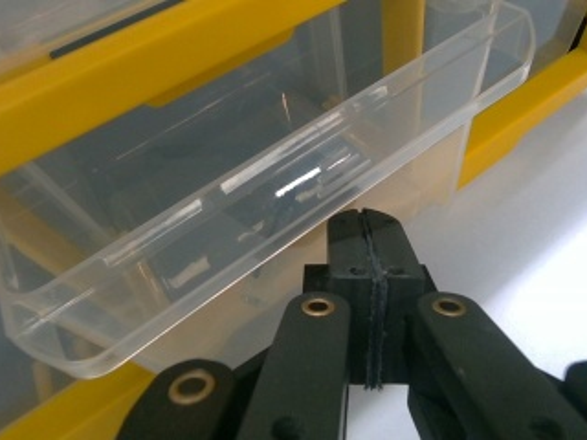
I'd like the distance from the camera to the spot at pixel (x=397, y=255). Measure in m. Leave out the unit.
0.084

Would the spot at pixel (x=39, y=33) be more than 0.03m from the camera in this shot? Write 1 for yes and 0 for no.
1

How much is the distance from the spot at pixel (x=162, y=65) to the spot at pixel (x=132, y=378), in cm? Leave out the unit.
10.0

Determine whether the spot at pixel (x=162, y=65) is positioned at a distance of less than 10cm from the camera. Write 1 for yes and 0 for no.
1

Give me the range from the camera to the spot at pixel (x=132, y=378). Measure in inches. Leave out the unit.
5.2

